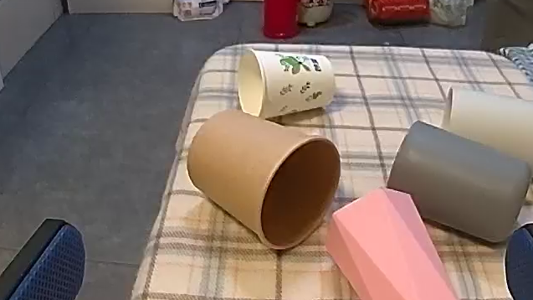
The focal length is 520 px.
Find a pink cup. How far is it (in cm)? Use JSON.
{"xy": [392, 269], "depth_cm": 29.5}
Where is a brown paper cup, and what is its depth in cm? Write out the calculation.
Location: (263, 176)
Opposite edges: (231, 218), (291, 128)
Size in the image = sqrt((291 - 231)**2 + (218 - 128)**2) = 108 px
Real size ~ 7.6 cm
Distance from the camera = focal length * real size / size in the image = 520 * 7.6 / 108 = 36.6 cm
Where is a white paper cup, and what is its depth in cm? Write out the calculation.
Location: (284, 83)
Opposite edges: (236, 84), (335, 79)
Size in the image = sqrt((335 - 236)**2 + (84 - 79)**2) = 99 px
Real size ~ 10.0 cm
Distance from the camera = focal length * real size / size in the image = 520 * 10.0 / 99 = 52.5 cm
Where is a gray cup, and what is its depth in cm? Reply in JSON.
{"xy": [458, 181], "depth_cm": 36.1}
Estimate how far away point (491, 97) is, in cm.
43.2
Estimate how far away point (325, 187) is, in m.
0.40
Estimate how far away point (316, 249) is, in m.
0.37
